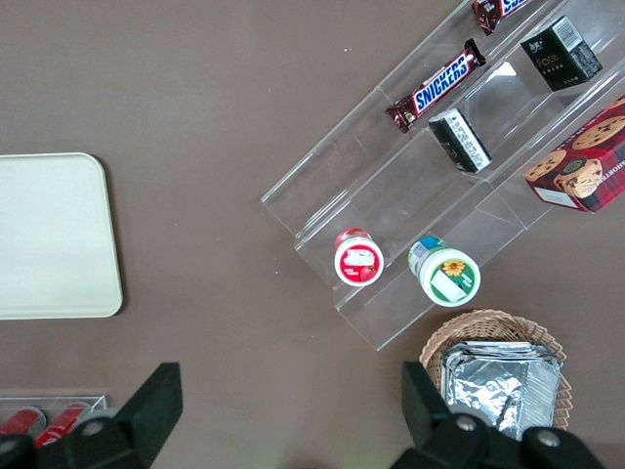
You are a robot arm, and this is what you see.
Depth reading at the spot at pixel (x=413, y=390)?
[1] 11.8 cm [2] 24.3 cm [3] 5.7 cm [4] 2.8 cm
1
How far into the scene is the spot at pixel (x=416, y=110), counting from the camera?
[1] 50.7 cm [2] 73.0 cm
1
Between the spot at pixel (x=289, y=211) and the spot at pixel (x=443, y=90), which is nearer the lens?
[1] the spot at pixel (x=443, y=90) [2] the spot at pixel (x=289, y=211)
1
Work out whether the spot at pixel (x=386, y=116) or the spot at pixel (x=215, y=377) is the more distant one.
[1] the spot at pixel (x=215, y=377) [2] the spot at pixel (x=386, y=116)
1
camera to the spot at pixel (x=512, y=267) distance pls
[1] 6.0 cm [2] 59.4 cm [3] 12.9 cm [4] 27.6 cm
2
I'd like to know the distance between the spot at pixel (x=215, y=377) and the spot at pixel (x=416, y=110).
[1] 24.3 cm [2] 117.6 cm [3] 53.5 cm [4] 258.6 cm
3
What is the direct line distance between the spot at pixel (x=443, y=90) and the spot at pixel (x=413, y=390)?
[1] 47.2 cm [2] 32.0 cm
1
